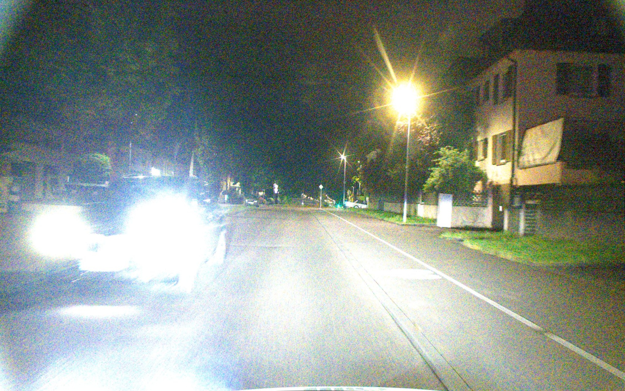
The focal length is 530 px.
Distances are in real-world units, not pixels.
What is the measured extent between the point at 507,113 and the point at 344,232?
33.7ft

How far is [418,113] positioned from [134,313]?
24.4 m

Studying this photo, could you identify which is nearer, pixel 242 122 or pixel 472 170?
pixel 472 170

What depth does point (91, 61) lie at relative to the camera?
1384 cm

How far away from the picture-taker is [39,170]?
4248 centimetres

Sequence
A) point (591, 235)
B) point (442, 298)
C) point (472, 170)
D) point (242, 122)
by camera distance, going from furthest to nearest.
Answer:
point (242, 122)
point (472, 170)
point (591, 235)
point (442, 298)

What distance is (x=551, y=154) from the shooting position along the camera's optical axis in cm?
2049

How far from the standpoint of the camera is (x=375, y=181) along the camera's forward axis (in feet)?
168

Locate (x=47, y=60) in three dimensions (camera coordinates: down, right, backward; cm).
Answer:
(-314, -676, -1312)

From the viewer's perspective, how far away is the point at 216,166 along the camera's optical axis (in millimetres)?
33080

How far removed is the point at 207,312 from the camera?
680 cm

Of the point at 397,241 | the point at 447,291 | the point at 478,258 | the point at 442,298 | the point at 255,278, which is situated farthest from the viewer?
the point at 397,241

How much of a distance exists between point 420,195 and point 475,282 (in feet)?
81.9

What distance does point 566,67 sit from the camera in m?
23.6

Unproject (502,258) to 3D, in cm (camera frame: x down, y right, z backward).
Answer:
(153, 450, -1279)

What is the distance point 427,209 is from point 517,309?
24.6m

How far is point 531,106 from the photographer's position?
77.4 ft

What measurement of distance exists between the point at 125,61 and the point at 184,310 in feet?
25.8

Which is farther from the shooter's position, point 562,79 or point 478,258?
point 562,79

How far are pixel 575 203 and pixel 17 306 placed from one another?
13752 mm

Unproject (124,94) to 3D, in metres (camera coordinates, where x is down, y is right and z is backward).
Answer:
(-2.45, -5.04, -13.74)

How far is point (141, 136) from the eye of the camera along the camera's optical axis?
14397mm

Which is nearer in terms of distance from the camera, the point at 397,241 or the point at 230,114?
the point at 397,241
